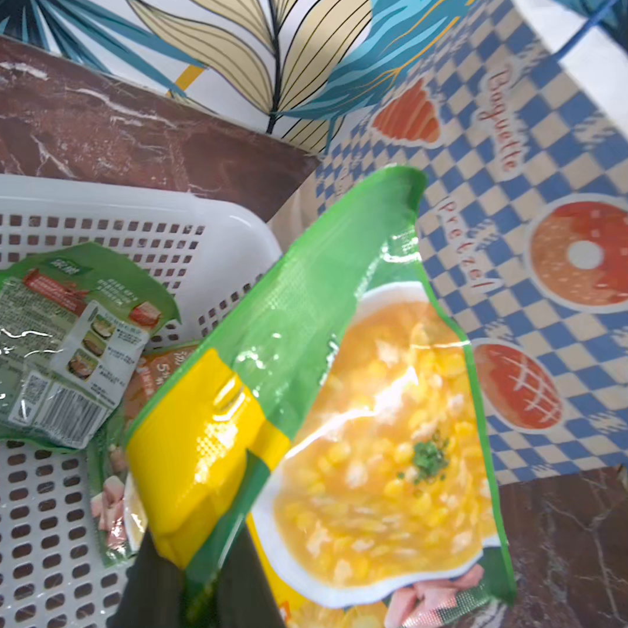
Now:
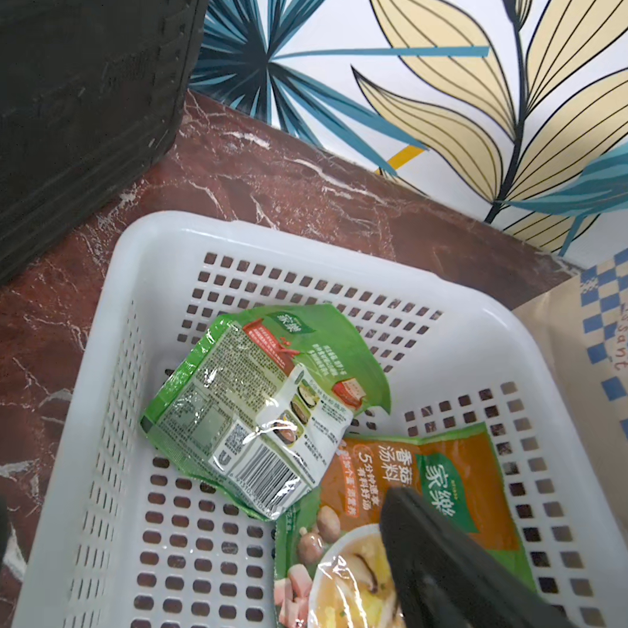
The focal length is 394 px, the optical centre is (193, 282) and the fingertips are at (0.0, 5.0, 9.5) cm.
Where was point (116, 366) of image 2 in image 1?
out of view
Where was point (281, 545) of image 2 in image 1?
[93, 466]
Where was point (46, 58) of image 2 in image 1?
out of view
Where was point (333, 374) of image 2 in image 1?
[127, 303]
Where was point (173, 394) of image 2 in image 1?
out of view
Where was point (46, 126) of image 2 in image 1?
out of view
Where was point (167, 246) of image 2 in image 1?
out of view
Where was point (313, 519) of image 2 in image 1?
[120, 434]
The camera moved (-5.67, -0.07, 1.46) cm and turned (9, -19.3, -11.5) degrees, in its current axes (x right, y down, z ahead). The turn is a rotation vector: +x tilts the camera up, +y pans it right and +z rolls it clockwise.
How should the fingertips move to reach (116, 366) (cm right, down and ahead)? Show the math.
Match in image 1: out of view, so can't triangulate
Estimated depth ≈ 18.2 cm
Right of the camera ≈ -3.6 cm
Down from the camera ≈ 3.6 cm
From the fingertips = (right, down, depth) - fingertips = (-3.6, 3.6, 18.2) - (0.0, 5.0, 9.5) = (-3.6, -1.4, 8.7) cm
Is that point where the fingertips would close? no
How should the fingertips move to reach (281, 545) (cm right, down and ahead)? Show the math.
Match in image 1: (93, 466)
Lens distortion: small
Without the rotation = (93, 466) rotated by (-9, 19.3, 11.5) degrees = (182, 525)
Shift in x = 182 - 281 = -99 px
Pixels from centre = 182 - 193 = -11 px
Depth = (focal length * move right - pixels from centre * move ahead) / shift = (394 * (-5.67) - (-11) * 1.46) / (-99) = (-2233.98 - (-16.06)) / (-99) = -2217.92 / (-99) = 22.4 cm
Right of the camera ≈ 4.9 cm
Down from the camera ≈ 14.0 cm
From the fingertips = (right, down, depth) - fingertips = (4.9, 14.0, 22.4) - (0.0, 5.0, 9.5) = (4.9, 9.0, 12.9) cm
Is that point where the fingertips would close? no
